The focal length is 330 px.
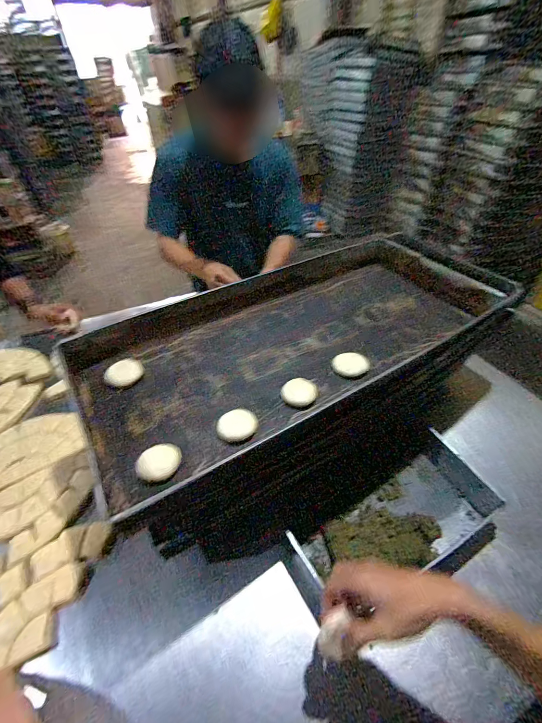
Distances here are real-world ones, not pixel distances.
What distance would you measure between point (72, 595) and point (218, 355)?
1.502 feet

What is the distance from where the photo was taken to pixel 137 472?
1.491ft

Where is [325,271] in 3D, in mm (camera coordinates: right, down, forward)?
(135, -224, 815)

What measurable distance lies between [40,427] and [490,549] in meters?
0.952

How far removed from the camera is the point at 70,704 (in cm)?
44.0

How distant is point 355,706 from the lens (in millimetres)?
447

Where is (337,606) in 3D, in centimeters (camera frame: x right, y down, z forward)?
(8.2, 30.2, 40.3)

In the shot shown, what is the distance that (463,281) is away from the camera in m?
0.741

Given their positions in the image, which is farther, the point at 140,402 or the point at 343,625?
the point at 140,402

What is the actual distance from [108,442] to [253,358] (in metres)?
0.287

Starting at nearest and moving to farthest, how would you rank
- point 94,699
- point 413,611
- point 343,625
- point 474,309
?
point 413,611, point 343,625, point 94,699, point 474,309

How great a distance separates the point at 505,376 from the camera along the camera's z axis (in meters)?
0.842

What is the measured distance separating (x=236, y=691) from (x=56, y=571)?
13.20 inches

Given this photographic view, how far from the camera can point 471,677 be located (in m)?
0.464

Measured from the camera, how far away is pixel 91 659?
1.555ft

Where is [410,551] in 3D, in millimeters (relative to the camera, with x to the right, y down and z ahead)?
(236, 322, 554)

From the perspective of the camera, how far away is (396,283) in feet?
2.634

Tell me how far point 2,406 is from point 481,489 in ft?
3.500

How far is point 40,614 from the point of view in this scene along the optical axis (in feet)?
1.660

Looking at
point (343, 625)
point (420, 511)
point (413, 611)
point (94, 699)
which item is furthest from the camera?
point (420, 511)

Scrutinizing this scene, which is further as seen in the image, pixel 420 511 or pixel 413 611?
pixel 420 511

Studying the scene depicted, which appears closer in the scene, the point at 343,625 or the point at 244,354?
the point at 343,625

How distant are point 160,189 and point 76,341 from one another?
61.9 centimetres
